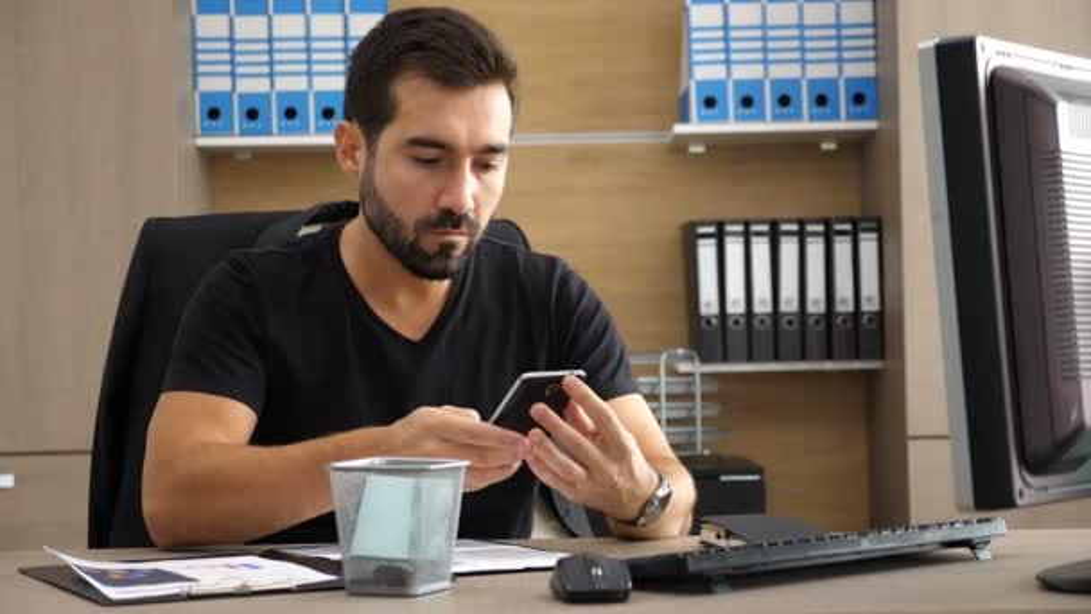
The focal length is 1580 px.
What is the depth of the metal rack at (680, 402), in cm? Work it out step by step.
Edge pixels: (647, 352), (706, 454)
Actual size ≈ 28.2 cm
Apparent size = √((706 − 647)² + (454 − 352)²) = 118 px
Depth = focal length × actual size / apparent size = 1580 × 28.2 / 118 = 377.6 cm
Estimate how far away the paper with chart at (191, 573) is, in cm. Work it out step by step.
Edge pixels: (71, 570), (340, 579)
Actual size ≈ 22.8 cm
Apparent size = √((340 − 71)² + (579 − 570)²) = 269 px
Depth = focal length × actual size / apparent size = 1580 × 22.8 / 269 = 133.9 cm
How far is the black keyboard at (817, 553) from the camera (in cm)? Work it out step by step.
Edge pixels: (628, 567), (999, 536)
Actual size ≈ 30.2 cm
Apparent size = √((999 − 628)² + (567 − 536)²) = 372 px
Depth = focal length × actual size / apparent size = 1580 × 30.2 / 372 = 128.3 cm
